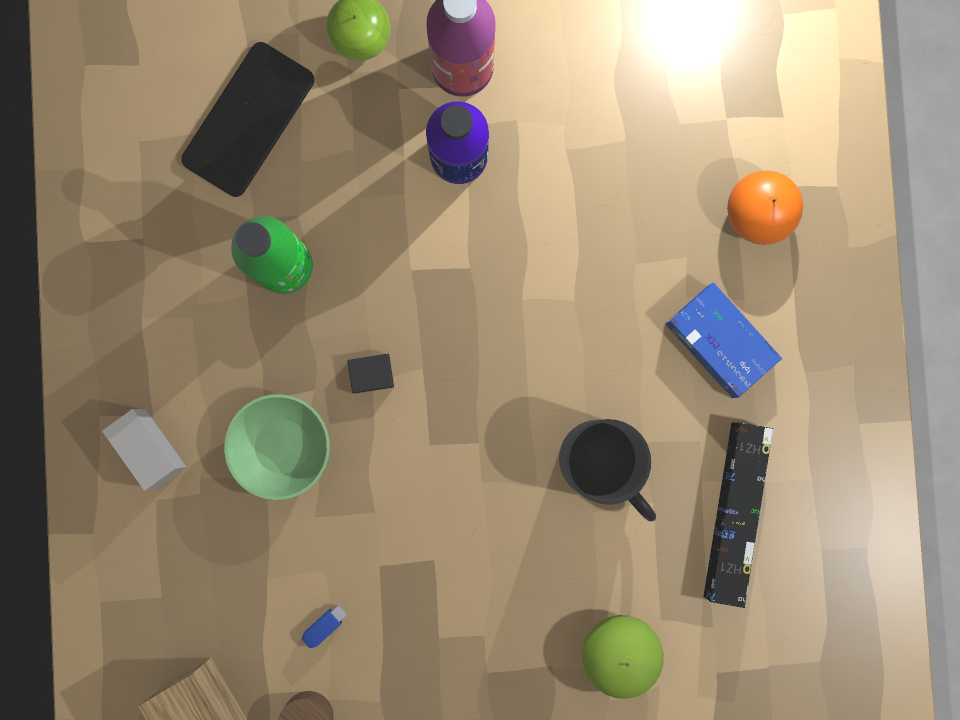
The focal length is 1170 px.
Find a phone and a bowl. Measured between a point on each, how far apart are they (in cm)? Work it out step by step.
Phone: pixel (248, 119), depth ≈ 124.0 cm
Bowl: pixel (277, 447), depth ≈ 122.5 cm
Offset in the image plane ≈ 34.8 cm
Depth offset = 124.0 - 122.5 = 1.5 cm
Total distance = sqrt(offset in the image plane^2 + depth offset^2) = sqrt(34.8^2 + 1.5^2) = 34.8 cm
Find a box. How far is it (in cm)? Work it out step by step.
Location: (723, 341)
Edges: (689, 303), (758, 379)
Apparent span = sqrt((758 - 689)^2 + (379 - 303)^2) = 103 px
True span ≈ 10.5 cm
Distance from the camera = focal length * true span / apparent span = 1170 * 10.5 / 103 = 119.3 cm
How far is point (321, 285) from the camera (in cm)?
123.9
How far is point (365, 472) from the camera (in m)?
1.23
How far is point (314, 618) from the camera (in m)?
1.22
